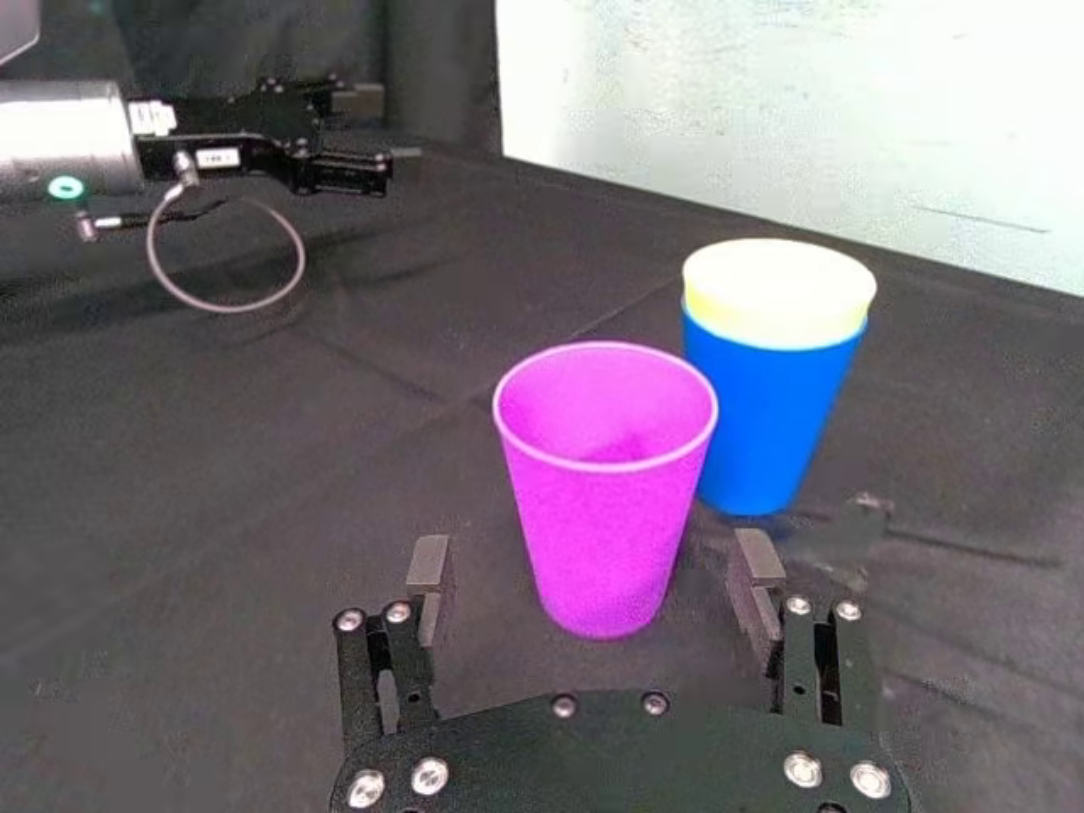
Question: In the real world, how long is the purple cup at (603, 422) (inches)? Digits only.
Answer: 3.6

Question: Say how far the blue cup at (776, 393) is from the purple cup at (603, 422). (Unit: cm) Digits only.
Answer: 5.8

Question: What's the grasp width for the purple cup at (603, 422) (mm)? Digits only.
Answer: 53

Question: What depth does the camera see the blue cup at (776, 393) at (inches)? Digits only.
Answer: 8.7

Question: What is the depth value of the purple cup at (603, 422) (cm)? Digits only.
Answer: 22.9

